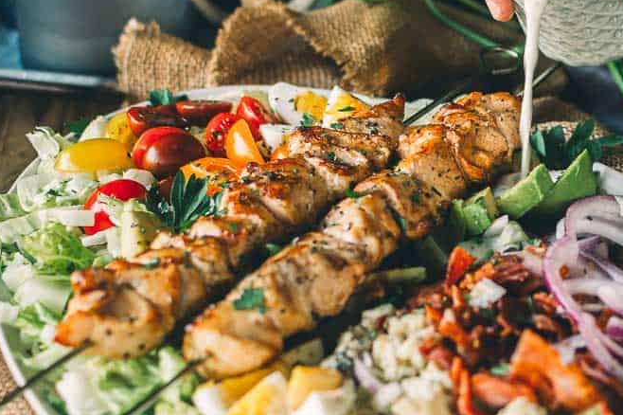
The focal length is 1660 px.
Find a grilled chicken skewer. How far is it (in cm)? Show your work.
Pixel: (226, 234)
Edges: (62, 343), (403, 108)
Size in pixels = sqrt((403 - 62)^2 + (343 - 108)^2) = 414 px
Actual size: about 17.8 cm
Distance = focal length * actual size / size in pixels = 1660 * 17.8 / 414 = 71.4 cm
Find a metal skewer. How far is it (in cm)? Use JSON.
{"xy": [182, 370], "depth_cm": 63.5}
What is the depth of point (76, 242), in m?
0.72
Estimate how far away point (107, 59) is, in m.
0.93
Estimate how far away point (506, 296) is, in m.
0.67
